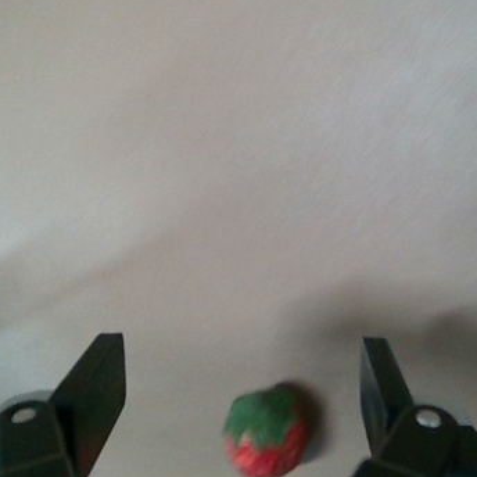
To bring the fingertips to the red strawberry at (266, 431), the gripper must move one centimetre to the right, five centimetres down and four centimetres forward.
